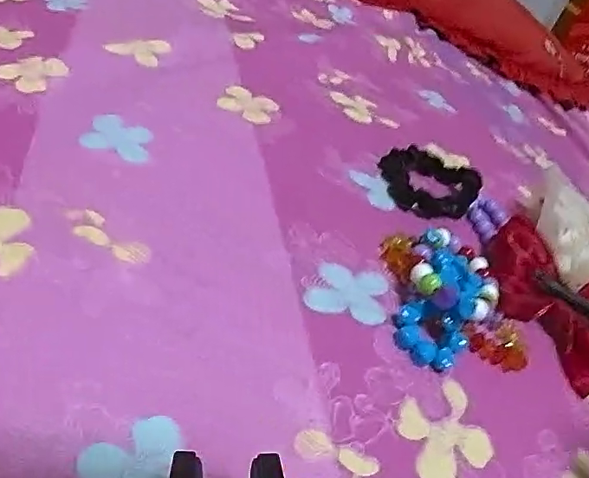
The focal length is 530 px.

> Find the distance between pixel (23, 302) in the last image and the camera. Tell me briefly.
Close to 161 mm.
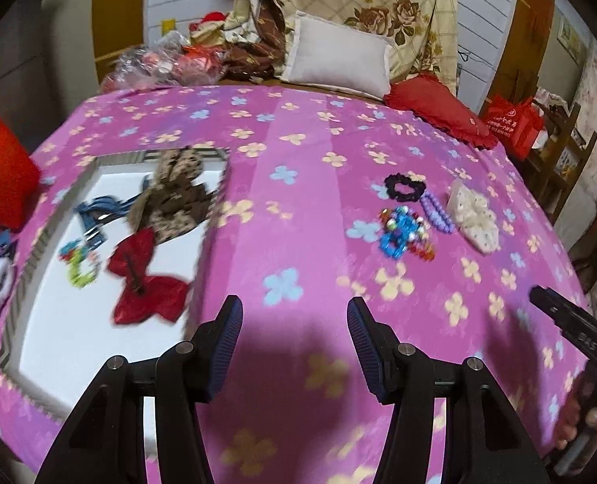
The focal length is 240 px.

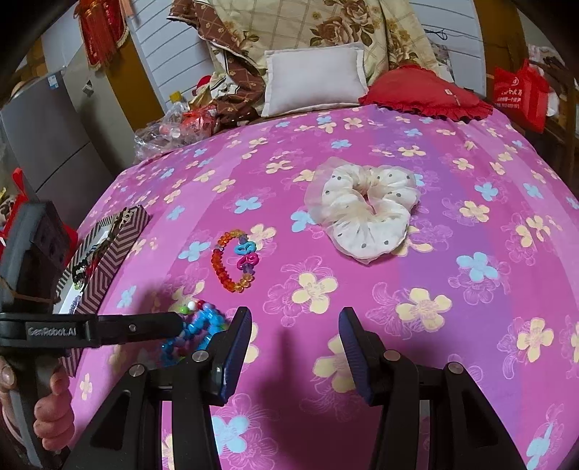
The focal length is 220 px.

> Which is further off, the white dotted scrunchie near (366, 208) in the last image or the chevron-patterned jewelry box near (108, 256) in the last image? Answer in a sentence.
The chevron-patterned jewelry box is deeper.
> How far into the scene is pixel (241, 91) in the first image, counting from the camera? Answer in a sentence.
The camera is 325 mm from pixel (241, 91) in the first image.
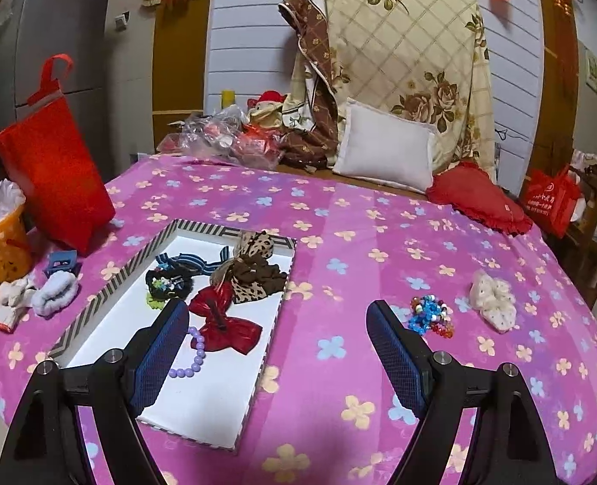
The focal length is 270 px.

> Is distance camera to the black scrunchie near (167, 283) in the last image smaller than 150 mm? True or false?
False
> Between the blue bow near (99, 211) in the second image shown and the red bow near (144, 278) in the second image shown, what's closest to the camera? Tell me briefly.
The red bow, by the look of it.
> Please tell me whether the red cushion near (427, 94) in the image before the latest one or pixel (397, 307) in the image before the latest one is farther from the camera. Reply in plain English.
The red cushion near (427, 94) in the image before the latest one, by depth.
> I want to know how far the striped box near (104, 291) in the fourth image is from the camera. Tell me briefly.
272 mm, roughly.
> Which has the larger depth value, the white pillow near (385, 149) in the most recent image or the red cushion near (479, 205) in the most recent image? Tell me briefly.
The white pillow, I'd say.
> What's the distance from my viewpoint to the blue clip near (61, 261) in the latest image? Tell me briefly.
Maybe 311 mm.
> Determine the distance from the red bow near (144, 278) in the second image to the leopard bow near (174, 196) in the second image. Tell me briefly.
Somewhere around 101 mm.
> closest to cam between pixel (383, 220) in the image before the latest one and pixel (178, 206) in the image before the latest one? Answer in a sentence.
Pixel (383, 220) in the image before the latest one is nearer the lens.
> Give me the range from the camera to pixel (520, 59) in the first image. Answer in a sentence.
It's about 686 mm away.
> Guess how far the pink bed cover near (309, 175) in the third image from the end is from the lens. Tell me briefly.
Approximately 328 mm.
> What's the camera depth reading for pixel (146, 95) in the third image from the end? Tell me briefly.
Around 508 mm.
